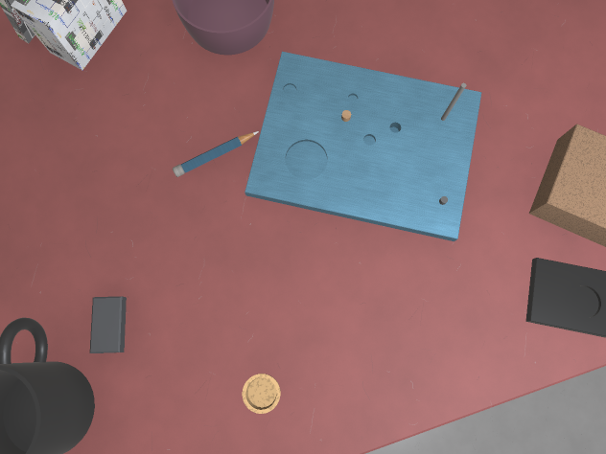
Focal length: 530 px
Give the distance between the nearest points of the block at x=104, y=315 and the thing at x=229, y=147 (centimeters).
About 12.6 cm
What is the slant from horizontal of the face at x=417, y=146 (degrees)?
About 0 deg
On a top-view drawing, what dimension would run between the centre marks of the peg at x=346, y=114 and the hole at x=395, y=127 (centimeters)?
About 5.1 cm
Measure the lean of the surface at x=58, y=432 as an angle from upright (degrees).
About 0 deg
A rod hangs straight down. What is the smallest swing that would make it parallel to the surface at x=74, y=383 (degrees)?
About 0 deg
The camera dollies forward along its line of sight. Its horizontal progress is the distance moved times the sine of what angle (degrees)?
About 13 deg
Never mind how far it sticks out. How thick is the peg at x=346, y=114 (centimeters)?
About 0.9 cm
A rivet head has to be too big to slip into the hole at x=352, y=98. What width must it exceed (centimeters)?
About 1.0 cm
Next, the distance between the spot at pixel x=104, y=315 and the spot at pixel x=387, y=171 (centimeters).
About 29.9 cm
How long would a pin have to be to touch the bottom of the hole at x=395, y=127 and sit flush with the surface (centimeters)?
About 1.2 cm
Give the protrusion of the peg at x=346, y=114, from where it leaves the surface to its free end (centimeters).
About 0.7 cm
